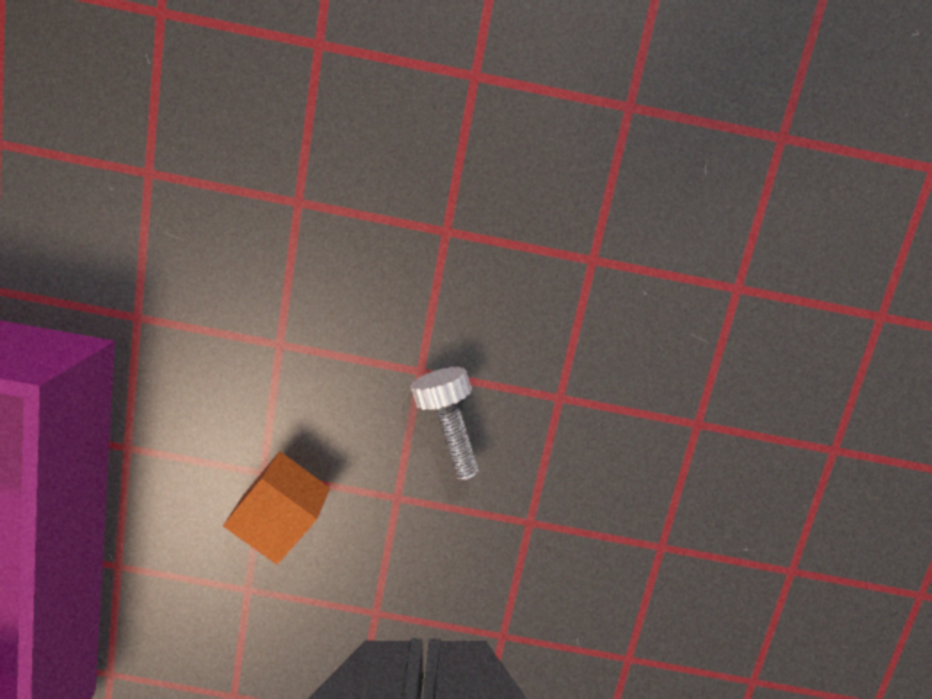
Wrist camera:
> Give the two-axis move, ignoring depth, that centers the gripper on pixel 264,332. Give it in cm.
The offset is 6.4 centimetres to the left and 2.6 centimetres up.
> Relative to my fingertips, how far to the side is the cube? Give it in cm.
About 5.7 centimetres to the left, I think.
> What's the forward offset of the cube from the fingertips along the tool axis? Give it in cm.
Estimated 11.6 centimetres.
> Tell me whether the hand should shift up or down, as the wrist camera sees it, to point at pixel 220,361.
Up.
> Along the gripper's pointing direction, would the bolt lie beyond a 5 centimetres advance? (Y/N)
Y
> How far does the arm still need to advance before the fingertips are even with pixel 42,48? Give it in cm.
13.7 centimetres from the fingertips.
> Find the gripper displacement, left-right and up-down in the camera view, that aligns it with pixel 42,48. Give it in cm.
12.7 centimetres to the left and 11.6 centimetres up, roughly.
